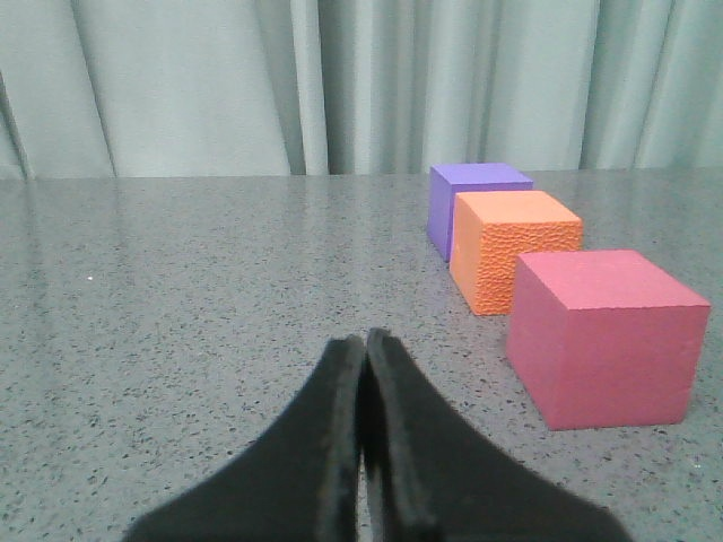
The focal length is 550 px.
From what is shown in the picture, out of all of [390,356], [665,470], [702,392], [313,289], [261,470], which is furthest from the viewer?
[313,289]

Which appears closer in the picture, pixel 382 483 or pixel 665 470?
pixel 382 483

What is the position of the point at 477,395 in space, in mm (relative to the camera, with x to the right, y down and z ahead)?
(54, 71, 262)

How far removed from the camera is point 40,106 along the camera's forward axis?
59.8cm

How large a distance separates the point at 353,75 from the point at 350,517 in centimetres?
61.5

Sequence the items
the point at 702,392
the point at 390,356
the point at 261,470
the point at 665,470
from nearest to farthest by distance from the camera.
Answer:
the point at 261,470 < the point at 390,356 < the point at 665,470 < the point at 702,392

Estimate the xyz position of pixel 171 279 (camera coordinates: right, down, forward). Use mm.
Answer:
(-132, 23, 383)

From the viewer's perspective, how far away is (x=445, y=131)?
2.159ft

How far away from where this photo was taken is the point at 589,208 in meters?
0.54

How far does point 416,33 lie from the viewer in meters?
0.64

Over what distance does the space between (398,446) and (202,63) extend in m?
0.60

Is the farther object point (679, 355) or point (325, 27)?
point (325, 27)

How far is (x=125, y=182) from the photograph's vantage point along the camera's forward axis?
620mm

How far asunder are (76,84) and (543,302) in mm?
558

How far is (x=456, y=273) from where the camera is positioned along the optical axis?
1.223 feet

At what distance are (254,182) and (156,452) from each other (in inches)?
16.72

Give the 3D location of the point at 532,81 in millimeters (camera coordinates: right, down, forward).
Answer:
(199, -192, 651)

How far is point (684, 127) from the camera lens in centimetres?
68.5

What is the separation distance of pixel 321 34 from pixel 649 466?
54.8 centimetres

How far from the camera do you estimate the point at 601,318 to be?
8.73 inches

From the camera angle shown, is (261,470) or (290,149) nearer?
(261,470)

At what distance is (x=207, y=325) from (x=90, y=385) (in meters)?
0.07

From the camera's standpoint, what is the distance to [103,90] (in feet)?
2.01
